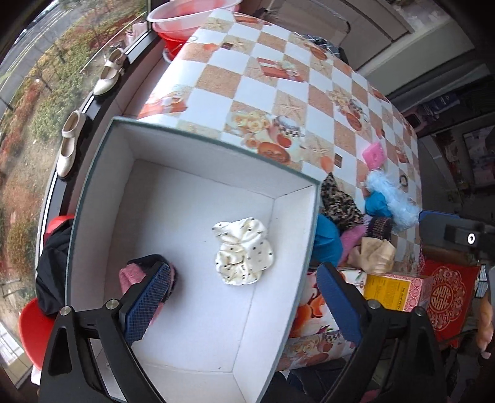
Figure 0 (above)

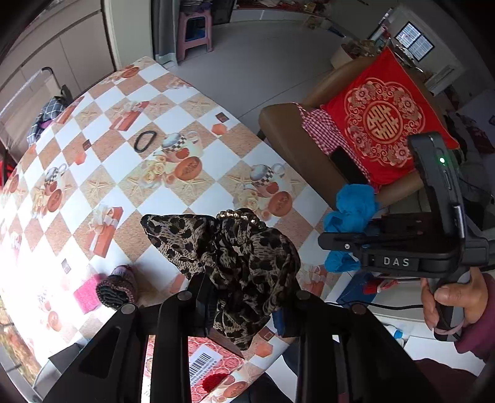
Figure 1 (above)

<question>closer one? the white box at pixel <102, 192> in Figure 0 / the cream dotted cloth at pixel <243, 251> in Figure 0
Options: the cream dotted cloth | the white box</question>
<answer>the white box</answer>
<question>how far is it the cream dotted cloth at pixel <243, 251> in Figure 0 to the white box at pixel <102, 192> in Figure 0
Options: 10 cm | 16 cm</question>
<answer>16 cm</answer>
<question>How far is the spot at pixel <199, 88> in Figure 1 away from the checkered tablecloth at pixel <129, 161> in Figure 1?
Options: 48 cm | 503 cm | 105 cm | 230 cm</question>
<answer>105 cm</answer>
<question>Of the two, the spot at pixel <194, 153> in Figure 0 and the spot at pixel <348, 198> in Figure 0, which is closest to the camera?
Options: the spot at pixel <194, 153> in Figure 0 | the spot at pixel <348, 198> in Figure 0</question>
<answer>the spot at pixel <194, 153> in Figure 0</answer>
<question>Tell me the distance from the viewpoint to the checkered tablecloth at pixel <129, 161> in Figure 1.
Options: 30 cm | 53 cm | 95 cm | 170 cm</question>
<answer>30 cm</answer>
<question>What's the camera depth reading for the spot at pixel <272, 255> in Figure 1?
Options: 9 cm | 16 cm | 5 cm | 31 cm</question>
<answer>9 cm</answer>
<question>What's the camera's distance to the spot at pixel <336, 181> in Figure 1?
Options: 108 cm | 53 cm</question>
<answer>53 cm</answer>
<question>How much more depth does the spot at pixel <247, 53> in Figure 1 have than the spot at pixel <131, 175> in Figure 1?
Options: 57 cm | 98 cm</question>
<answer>98 cm</answer>
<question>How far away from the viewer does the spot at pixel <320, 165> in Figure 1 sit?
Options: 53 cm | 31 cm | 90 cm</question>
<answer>53 cm</answer>
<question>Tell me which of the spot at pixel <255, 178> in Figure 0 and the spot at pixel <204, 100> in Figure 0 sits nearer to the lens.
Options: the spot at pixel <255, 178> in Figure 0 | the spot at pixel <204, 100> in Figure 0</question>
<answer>the spot at pixel <255, 178> in Figure 0</answer>
